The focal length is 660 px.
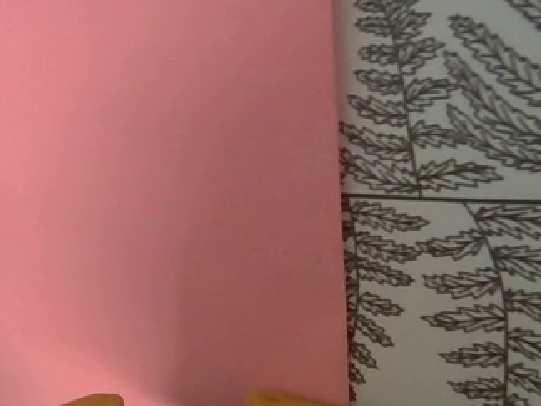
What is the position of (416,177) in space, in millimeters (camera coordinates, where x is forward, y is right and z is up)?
(75, 16, 3)

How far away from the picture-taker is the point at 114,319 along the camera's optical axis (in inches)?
3.98

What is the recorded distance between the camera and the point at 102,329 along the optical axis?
0.337 feet

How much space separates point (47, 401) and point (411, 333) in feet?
0.224

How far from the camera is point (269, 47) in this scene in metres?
0.078

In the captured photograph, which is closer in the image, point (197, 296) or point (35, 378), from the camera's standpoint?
point (197, 296)

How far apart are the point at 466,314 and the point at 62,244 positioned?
0.061 meters

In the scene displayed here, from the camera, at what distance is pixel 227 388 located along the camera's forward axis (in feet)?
0.310

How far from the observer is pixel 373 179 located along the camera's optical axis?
77 mm

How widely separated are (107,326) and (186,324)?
1.6 centimetres

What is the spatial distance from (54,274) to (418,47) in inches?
2.64

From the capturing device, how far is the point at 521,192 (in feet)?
0.232

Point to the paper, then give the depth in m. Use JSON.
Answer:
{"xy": [84, 87], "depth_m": 0.092}

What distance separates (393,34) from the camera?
7.2 cm

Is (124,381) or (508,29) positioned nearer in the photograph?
(508,29)

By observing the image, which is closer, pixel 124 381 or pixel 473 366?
pixel 473 366

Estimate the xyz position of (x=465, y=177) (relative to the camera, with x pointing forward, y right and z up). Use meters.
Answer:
(0.073, 0.020, 0.003)

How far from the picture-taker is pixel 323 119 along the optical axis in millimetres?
77
